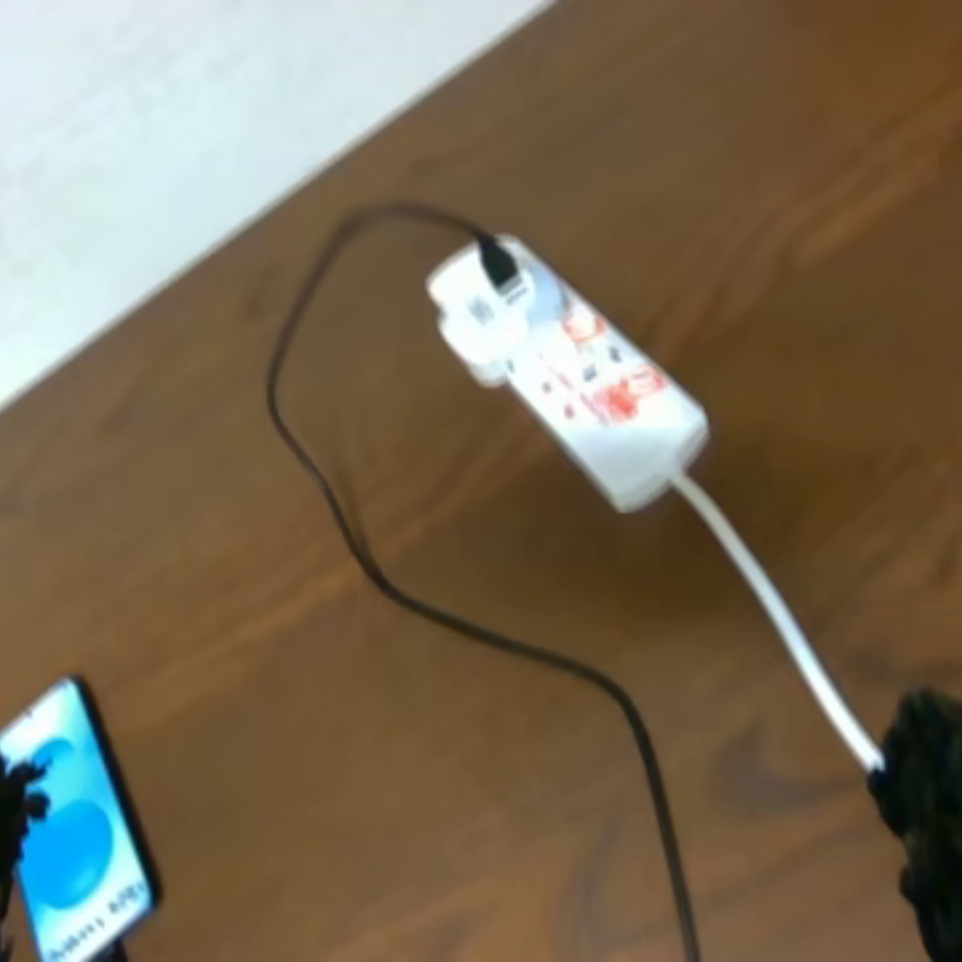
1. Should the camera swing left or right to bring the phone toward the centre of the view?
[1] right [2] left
2
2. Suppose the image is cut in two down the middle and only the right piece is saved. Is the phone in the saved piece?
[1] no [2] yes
1
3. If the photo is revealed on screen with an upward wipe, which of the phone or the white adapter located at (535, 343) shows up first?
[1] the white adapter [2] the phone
2
